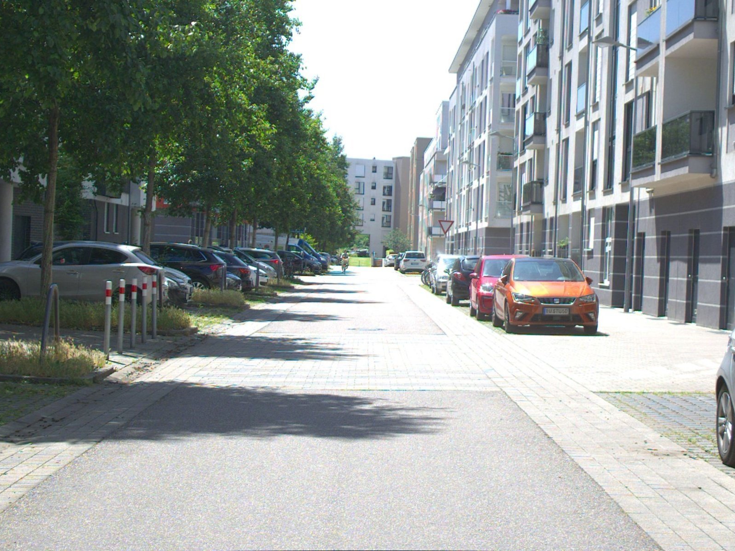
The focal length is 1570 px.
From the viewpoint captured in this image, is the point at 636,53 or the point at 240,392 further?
the point at 636,53

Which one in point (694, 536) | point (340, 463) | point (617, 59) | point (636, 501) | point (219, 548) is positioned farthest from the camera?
point (617, 59)

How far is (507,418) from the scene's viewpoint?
1437 cm

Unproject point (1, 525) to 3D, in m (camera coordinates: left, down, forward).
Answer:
(2.00, 1.36, 8.62)

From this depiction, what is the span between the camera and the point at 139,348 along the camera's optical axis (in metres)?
22.9

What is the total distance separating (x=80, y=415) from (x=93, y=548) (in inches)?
264

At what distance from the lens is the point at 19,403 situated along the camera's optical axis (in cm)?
1504

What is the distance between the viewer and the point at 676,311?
128 ft

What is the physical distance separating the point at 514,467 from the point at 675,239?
28794 millimetres

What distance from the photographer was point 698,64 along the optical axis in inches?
1431

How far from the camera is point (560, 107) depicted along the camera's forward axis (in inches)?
2699

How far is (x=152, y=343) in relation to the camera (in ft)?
78.5

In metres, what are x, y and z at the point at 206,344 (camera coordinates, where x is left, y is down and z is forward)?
(2.54, 1.08, 24.79)

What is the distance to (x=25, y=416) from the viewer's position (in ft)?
45.6

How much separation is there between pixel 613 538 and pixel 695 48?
27.7 metres

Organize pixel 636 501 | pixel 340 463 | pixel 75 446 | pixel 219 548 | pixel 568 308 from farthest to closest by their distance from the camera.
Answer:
pixel 568 308
pixel 75 446
pixel 340 463
pixel 636 501
pixel 219 548

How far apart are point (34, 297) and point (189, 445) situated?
641 inches

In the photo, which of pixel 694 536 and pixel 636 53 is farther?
pixel 636 53

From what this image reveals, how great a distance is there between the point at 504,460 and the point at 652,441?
6.59ft

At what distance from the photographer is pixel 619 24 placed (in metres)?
49.9

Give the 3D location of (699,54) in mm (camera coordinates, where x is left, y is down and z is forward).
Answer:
(-7561, -4997, 35865)

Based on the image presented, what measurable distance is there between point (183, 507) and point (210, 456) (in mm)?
2274

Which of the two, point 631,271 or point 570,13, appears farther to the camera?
point 570,13
